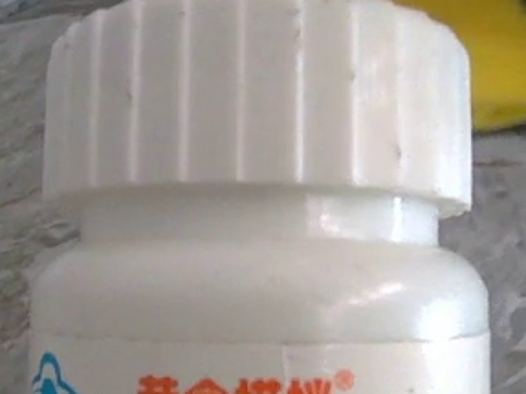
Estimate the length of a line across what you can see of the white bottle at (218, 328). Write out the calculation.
Actual size ≈ 3.8 cm
Opposite edges: (32, 328), (488, 328)
Size in pixels = 488 - 32 = 456 px
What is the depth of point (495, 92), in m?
0.138
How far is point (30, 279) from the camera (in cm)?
41.3
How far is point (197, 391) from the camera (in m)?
0.050
